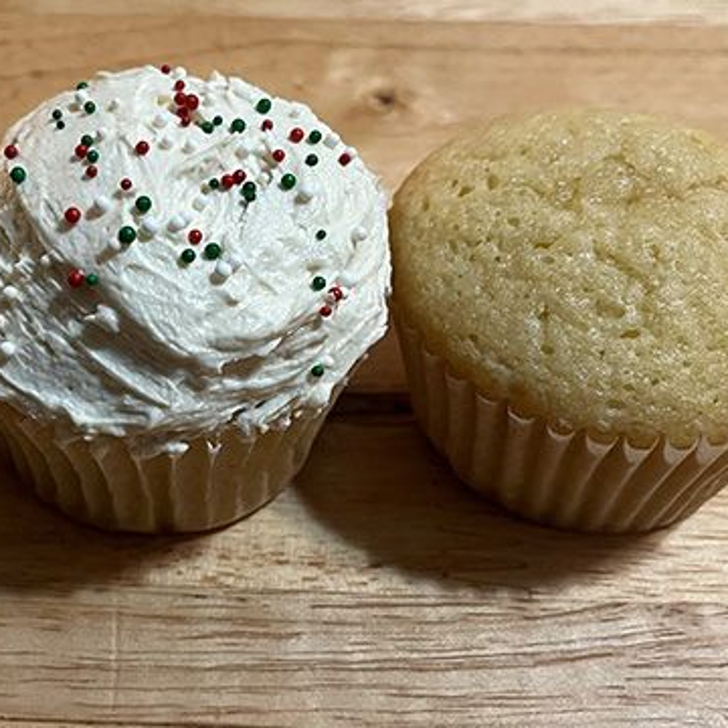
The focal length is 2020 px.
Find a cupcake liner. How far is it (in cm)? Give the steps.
Pixel: (154, 480)
Opposite edges: (17, 468), (296, 472)
Span in the image = sqrt((296 - 17)^2 + (472 - 468)^2) = 279 px
Physical span: about 5.0 cm
Depth = focal length * physical span / span in the image = 2020 * 5.0 / 279 = 36.2 cm
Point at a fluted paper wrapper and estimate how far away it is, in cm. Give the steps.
Pixel: (573, 458)
Opposite edges: (419, 421), (722, 486)
Span in the image = sqrt((722 - 419)^2 + (486 - 421)^2) = 310 px
Physical span: about 5.7 cm
Depth = focal length * physical span / span in the image = 2020 * 5.7 / 310 = 37.1 cm
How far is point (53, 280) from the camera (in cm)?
33.1
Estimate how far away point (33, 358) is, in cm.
33.1
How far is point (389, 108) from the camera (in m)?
0.444
